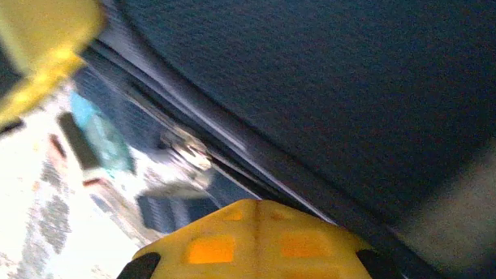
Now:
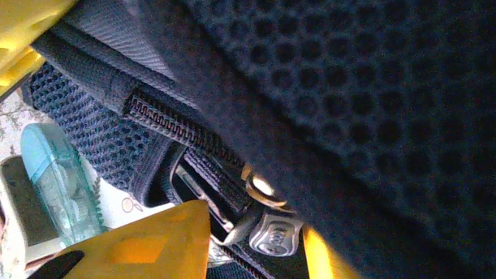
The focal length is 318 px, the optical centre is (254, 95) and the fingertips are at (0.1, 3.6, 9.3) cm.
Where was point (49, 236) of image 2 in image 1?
[95, 165]
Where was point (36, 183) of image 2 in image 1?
[83, 128]
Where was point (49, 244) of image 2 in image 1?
[95, 169]
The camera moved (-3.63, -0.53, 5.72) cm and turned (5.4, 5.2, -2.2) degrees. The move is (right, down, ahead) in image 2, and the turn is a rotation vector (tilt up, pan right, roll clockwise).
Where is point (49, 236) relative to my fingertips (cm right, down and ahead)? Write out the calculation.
Same point in image 1: (95, 165)
Lens distortion: small
Without the rotation = (95, 165) rotated by (-5.4, -5.2, 2.2) degrees = (49, 195)
Parallax in y = 195 − 236 = -41 px
Pixels from centre = 195 − 95 = 100 px
Depth = (focal length × move down − pixels from centre × move ahead) ÷ parallax = (318 × (-0.53) − 100 × 5.72) ÷ (-41) = (-168.54 − 572) ÷ (-41) = -740.54 ÷ (-41) = 18.1 cm
Right of the camera ≈ -11.8 cm
Down from the camera ≈ 8.2 cm
Offset = (right, down, depth) − fingertips = (-11.8, 8.2, 18.1) − (0.1, 3.6, 9.3) = (-11.9, 4.6, 8.8) cm
Is that point where the fingertips would close? no
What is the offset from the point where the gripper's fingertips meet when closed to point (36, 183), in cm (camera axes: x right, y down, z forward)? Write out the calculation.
Same point in image 1: (83, 128)
Lens distortion: small
Without the rotation = (83, 128) rotated by (-5.4, -5.2, 2.2) degrees = (39, 154)
Parallax in y = 154 − 183 = -29 px
Pixels from centre = 154 − 95 = 59 px
Depth = (focal length × move down − pixels from centre × move ahead) ÷ parallax = (318 × (-0.53) − 59 × 5.72) ÷ (-29) = (-168.54 − 337.48) ÷ (-29) = -506.02 ÷ (-29) = 17.4 cm
Right of the camera ≈ -12.1 cm
Down from the camera ≈ 4.9 cm
Offset = (right, down, depth) − fingertips = (-12.1, 4.9, 17.4) − (0.1, 3.6, 9.3) = (-12.2, 1.3, 8.1) cm
Is that point where the fingertips would close? no
